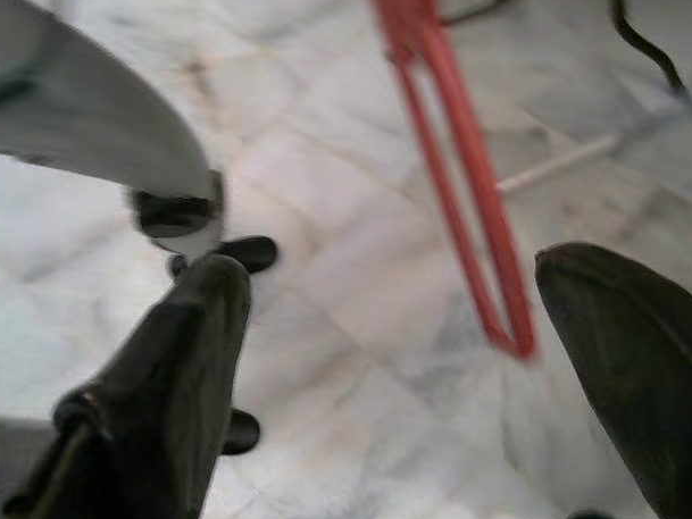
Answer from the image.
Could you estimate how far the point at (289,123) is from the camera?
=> approx. 0.913 m
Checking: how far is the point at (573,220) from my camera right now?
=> approx. 0.875 m
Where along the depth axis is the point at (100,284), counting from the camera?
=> approx. 0.812 m
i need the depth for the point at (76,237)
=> approx. 0.841 m
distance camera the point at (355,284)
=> approx. 0.815 m
